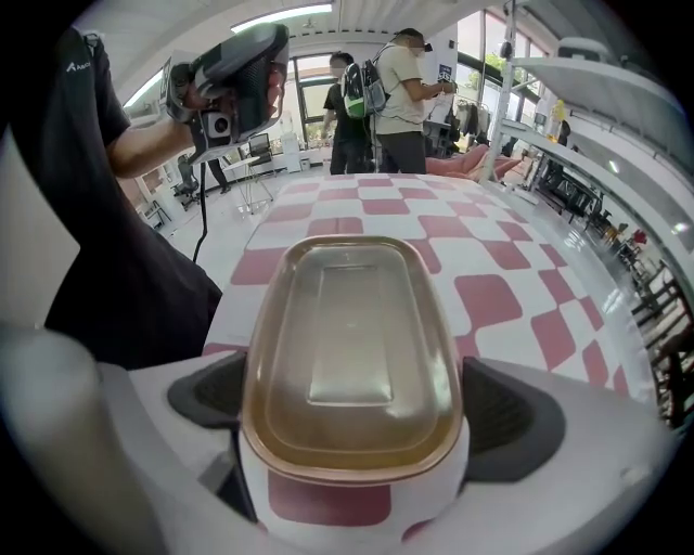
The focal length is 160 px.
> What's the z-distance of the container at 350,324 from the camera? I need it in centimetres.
Roughly 11.5 cm
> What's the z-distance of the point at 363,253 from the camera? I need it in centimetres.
Roughly 13.8 cm
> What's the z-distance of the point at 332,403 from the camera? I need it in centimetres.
Roughly 8.7 cm
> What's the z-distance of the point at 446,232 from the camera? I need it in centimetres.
Roughly 23.8 cm
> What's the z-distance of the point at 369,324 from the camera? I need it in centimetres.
Roughly 11.5 cm
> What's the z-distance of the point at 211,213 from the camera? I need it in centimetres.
Roughly 231.7 cm
